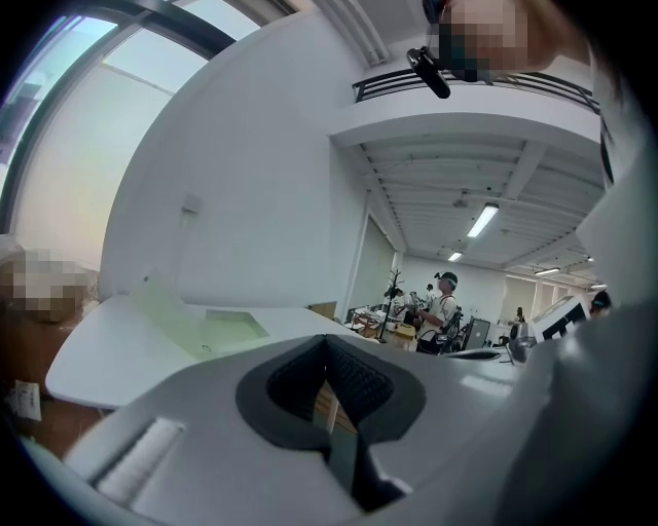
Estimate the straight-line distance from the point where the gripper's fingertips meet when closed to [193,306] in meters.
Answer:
0.835

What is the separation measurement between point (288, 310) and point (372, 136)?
166.6 cm

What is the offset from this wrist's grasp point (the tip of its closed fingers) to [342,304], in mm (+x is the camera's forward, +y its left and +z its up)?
(1950, -240, -571)

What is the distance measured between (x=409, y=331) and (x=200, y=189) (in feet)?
13.163

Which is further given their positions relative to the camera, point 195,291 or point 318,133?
point 318,133

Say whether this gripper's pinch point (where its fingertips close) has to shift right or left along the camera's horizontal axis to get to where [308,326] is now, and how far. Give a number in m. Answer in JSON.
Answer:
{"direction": "left", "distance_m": 0.099}

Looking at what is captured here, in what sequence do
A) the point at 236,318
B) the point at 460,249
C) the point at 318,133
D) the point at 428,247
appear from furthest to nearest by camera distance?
the point at 428,247
the point at 460,249
the point at 318,133
the point at 236,318

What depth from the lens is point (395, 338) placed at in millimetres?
3062

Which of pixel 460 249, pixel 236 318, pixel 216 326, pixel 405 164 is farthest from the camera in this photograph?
pixel 460 249

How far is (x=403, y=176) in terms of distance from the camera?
1930 millimetres

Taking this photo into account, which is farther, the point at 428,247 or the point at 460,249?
the point at 428,247

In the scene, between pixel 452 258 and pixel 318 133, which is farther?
pixel 452 258

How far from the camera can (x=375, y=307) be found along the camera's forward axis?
4.210m

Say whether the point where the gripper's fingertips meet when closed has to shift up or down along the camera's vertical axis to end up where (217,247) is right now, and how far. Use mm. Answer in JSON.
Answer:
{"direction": "up", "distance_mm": 119}

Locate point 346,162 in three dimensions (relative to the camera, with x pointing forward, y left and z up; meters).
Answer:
(1.632, -0.261, 1.135)

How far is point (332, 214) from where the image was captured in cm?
154.7

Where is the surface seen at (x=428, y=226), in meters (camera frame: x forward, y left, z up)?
(3.224, -2.453, 0.779)

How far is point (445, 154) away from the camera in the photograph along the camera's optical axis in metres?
1.283

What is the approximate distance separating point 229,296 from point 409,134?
184.5cm

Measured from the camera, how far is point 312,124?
111.2 centimetres

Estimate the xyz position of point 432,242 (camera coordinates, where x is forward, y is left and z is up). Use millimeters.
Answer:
(4015, -3178, 483)

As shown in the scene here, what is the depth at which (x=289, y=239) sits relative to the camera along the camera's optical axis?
114.3cm

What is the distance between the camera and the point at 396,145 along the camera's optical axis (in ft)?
4.786

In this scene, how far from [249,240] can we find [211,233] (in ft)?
0.755

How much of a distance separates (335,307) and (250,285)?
122.4 centimetres

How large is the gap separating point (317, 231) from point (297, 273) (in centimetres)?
42.4

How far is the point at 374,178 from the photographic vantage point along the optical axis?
2.042 metres
